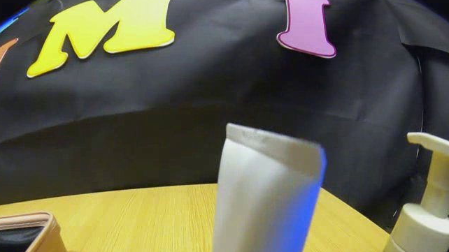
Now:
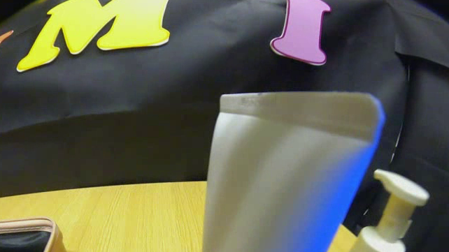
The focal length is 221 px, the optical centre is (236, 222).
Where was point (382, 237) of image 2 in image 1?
[430, 212]
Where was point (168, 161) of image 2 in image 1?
[184, 162]
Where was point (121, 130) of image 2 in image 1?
[132, 131]
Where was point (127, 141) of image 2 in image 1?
[139, 142]
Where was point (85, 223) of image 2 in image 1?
[93, 225]
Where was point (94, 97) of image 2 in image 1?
[103, 99]
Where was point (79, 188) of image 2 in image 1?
[92, 191]
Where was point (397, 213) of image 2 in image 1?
[444, 176]
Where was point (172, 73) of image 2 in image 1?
[181, 72]
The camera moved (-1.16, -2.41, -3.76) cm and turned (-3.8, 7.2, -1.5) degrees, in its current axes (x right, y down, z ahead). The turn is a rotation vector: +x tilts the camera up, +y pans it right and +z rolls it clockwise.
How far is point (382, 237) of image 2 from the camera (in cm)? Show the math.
Match in image 1: (430, 212)
Lens distortion: too large to triangulate
Depth: about 14.1 cm
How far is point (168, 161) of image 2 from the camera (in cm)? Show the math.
Match in image 1: (184, 162)
Lens distortion: too large to triangulate
Depth: about 43.5 cm
